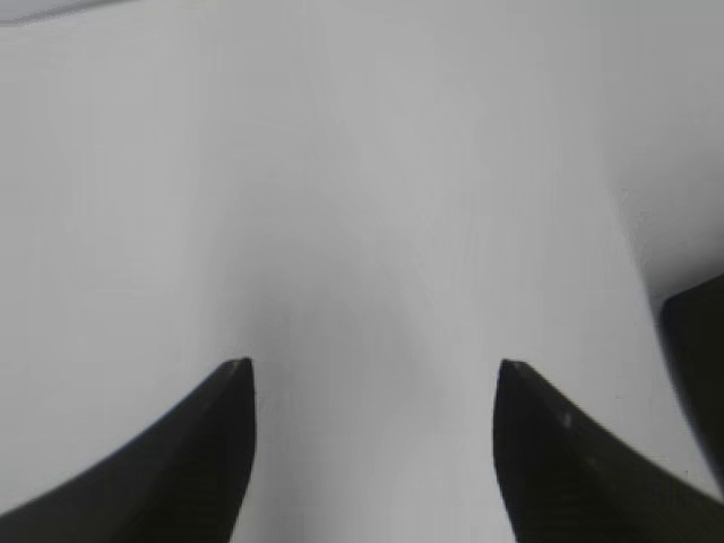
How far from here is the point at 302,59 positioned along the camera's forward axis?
360mm

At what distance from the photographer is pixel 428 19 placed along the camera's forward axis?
1.180 feet

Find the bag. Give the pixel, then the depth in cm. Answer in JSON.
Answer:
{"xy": [692, 341], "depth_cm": 29.3}

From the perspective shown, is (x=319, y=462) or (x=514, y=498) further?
(x=319, y=462)

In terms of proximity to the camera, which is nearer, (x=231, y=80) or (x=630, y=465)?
(x=630, y=465)

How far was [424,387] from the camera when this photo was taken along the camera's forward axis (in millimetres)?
300

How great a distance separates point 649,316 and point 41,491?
343 mm

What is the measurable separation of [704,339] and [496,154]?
14.9cm

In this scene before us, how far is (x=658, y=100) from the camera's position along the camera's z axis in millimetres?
330

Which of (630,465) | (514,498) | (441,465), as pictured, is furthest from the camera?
(441,465)

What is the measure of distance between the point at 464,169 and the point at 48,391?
0.27m

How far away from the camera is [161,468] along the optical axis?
0.253ft

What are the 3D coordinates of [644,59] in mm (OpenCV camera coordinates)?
(168, -118, 338)

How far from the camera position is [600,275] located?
1.006 feet

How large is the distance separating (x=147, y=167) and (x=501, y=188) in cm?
21.8

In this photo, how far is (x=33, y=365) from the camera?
32.4cm

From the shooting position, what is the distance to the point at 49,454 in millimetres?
311

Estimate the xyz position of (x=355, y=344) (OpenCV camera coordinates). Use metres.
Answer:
(-0.005, 0.050, 0.310)
